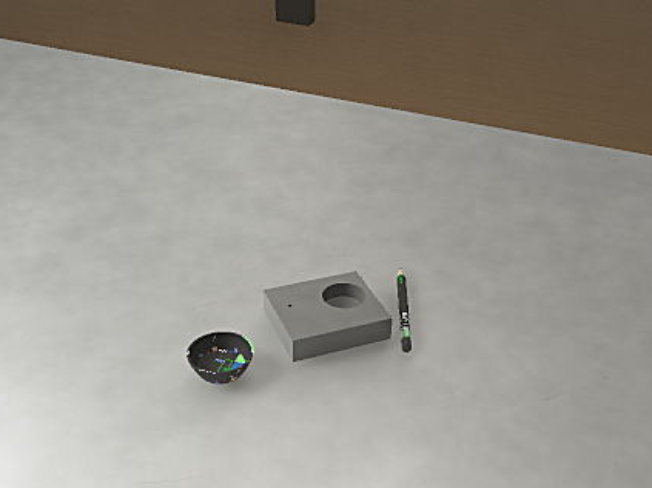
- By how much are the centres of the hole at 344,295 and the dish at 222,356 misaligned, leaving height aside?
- 14.2 cm
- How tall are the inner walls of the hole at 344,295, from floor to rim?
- 1.7 cm
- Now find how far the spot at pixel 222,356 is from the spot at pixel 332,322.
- 10.7 cm
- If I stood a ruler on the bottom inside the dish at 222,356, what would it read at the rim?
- 1.6 cm
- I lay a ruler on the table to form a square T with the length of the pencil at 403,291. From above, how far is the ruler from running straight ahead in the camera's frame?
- 88°
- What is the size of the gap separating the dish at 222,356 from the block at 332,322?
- 3.5 cm
